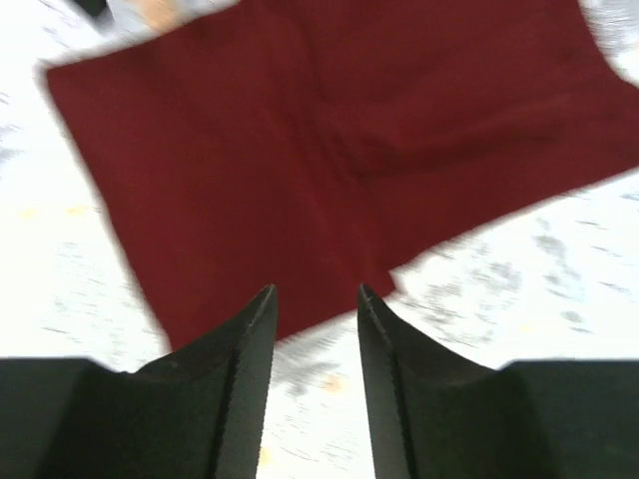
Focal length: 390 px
Estimate the distance between the camera and pixel x=449, y=286.
approximately 31.1 cm

If you measured straight from pixel x=528, y=80 to pixel x=449, y=286 with a ruler, what would you get?
approximately 17.2 cm

What's the z-distance of pixel x=528, y=80 from the camera?
approximately 30.1 cm

Are the camera and pixel x=274, y=53 more than 60 cm apart?
no

please estimate depth for pixel x=82, y=343
approximately 29.9 cm

what depth is pixel x=229, y=300 at
approximately 29.9 cm

How far from the camera would you say pixel x=251, y=113 is?
approximately 29.8 cm

